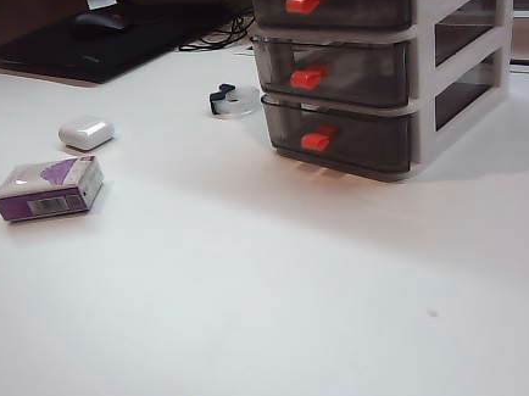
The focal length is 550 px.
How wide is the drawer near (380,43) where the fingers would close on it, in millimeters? About 38 millimeters across.
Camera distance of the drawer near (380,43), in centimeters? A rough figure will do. Depth: 35 centimeters.
